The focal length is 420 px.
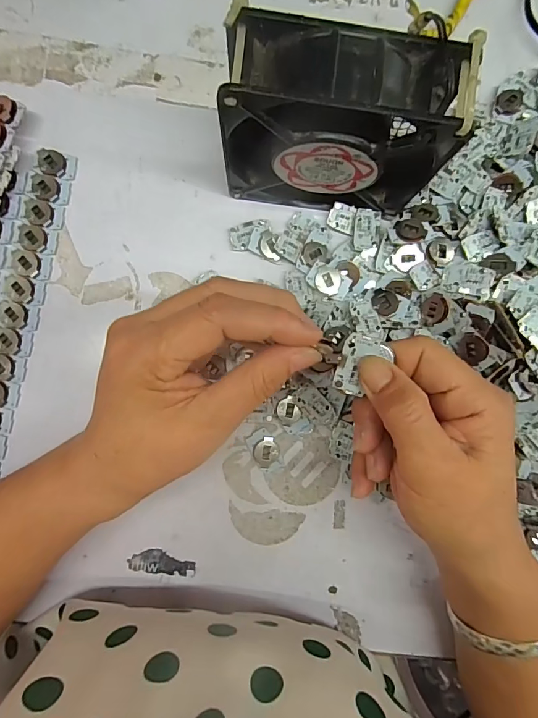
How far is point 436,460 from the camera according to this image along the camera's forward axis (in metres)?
0.183

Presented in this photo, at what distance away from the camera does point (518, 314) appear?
0.850 ft

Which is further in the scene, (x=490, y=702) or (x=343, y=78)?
(x=490, y=702)

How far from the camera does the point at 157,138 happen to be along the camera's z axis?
293 mm

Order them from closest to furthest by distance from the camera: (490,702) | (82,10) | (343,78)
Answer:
(343,78) → (490,702) → (82,10)

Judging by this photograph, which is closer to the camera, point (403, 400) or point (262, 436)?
point (403, 400)

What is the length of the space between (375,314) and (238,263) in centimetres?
10.2

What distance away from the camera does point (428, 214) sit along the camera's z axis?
28.0cm

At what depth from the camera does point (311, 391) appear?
0.907 feet

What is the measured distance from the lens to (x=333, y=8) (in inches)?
11.89

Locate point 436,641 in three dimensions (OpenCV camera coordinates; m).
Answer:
(0.119, 0.200, 0.297)

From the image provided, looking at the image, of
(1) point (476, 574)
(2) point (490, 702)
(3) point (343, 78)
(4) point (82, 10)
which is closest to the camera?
(3) point (343, 78)

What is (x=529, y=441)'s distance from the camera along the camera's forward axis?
10.83 inches

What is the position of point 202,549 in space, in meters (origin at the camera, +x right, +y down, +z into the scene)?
(-0.046, 0.133, 0.293)

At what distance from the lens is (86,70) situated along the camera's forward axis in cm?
29.2

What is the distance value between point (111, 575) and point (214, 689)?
12.6cm

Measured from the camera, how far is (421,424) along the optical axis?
183mm

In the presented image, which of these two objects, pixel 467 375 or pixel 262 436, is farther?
pixel 262 436

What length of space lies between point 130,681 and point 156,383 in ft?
0.456

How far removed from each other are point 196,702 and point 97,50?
397mm

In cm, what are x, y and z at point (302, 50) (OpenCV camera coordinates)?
(1.5, -14.0, 18.6)

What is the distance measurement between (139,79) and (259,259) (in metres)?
0.155

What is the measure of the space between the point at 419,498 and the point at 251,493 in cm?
13.7
